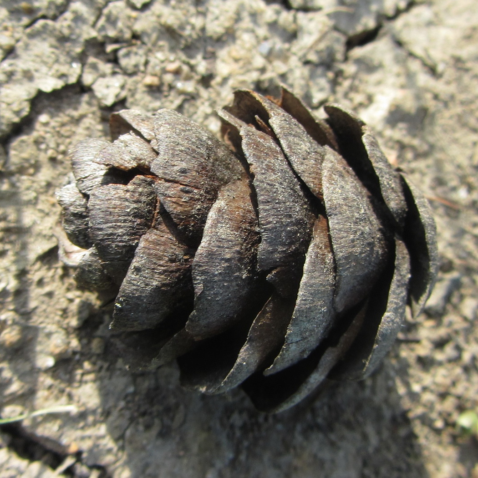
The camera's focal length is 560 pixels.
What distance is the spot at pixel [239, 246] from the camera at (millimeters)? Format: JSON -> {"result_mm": 40}
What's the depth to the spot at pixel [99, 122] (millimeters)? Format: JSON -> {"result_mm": 55}
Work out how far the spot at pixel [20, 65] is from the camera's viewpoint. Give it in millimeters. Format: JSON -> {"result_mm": 52}
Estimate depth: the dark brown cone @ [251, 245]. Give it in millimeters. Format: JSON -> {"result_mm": 41}
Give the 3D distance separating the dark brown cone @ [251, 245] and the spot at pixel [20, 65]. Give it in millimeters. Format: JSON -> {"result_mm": 29}
